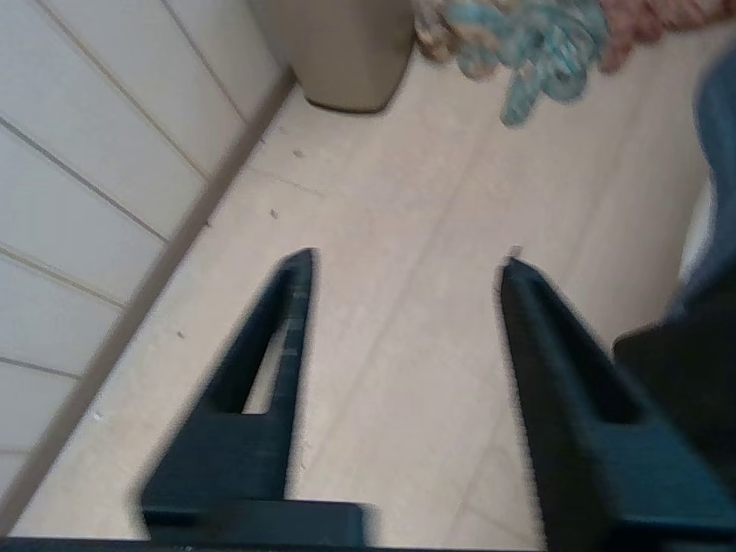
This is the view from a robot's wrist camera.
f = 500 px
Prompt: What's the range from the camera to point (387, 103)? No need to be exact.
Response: 93 centimetres.

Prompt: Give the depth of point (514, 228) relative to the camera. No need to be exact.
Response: 79 centimetres.

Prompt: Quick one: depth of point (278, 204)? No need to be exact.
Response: 90 centimetres.

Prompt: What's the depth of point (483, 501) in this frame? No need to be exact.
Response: 65 centimetres.

